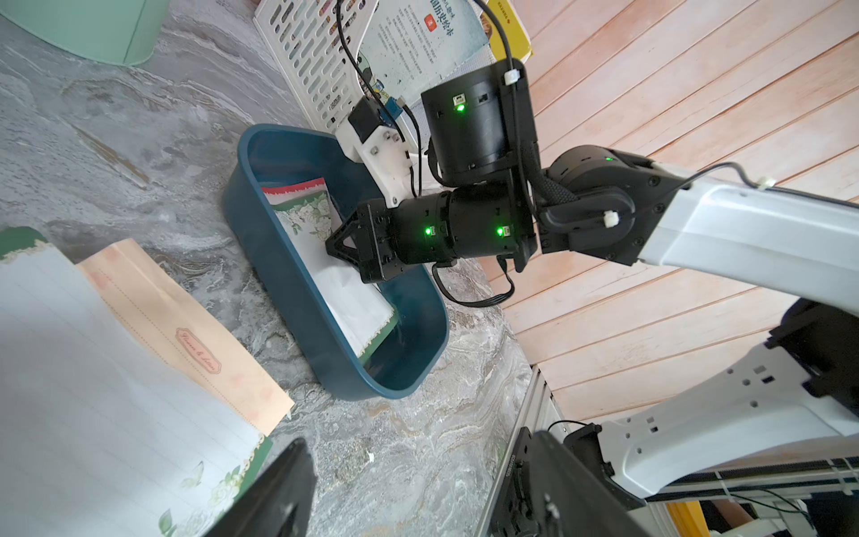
Query: to reach the stationery paper sheet at x=126, y=453 the gripper should move how much each direction in its frame
Use a full sentence.
Result: The move is 14.3 cm to the left, 5.0 cm down and 3.0 cm forward.
Query: In the end effector's frame, what displacement reaches the dark teal storage box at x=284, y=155? Use a full sentence.
Result: It's 12.9 cm to the left, 5.4 cm up and 23.9 cm forward.
